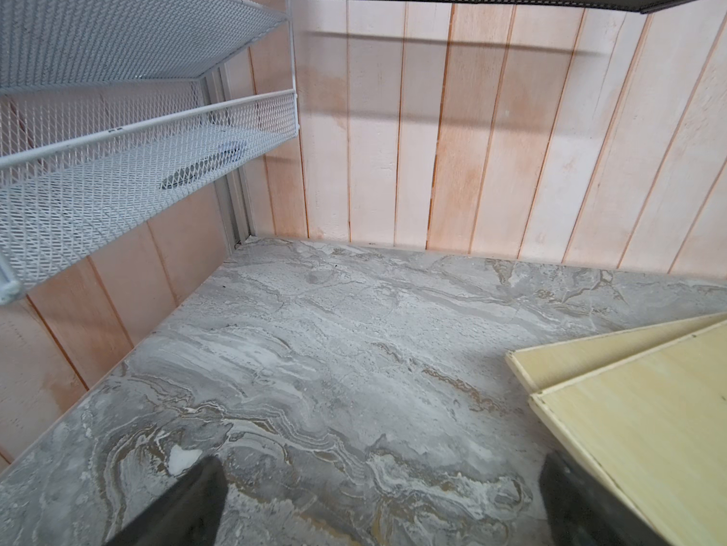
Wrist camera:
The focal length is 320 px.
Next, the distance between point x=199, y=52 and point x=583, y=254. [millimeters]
~515mm.
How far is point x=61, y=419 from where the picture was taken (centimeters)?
~25.2cm.
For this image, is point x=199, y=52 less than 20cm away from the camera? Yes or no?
No.
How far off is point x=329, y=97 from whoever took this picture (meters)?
~0.405m.
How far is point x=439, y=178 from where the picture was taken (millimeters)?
~425mm.
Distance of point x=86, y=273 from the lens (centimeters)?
~31.9cm.
